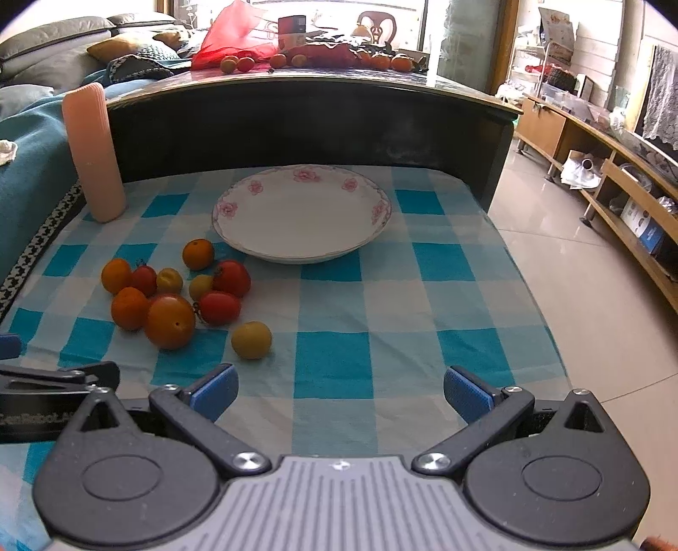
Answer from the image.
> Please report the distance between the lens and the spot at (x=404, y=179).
About 41.0 centimetres.
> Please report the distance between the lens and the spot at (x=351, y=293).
About 27.0 centimetres.
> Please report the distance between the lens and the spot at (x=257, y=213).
About 33.2 centimetres.
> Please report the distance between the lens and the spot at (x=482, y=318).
About 25.4 centimetres.
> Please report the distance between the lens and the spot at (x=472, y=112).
About 35.0 centimetres.
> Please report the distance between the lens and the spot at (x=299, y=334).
About 24.0 centimetres.
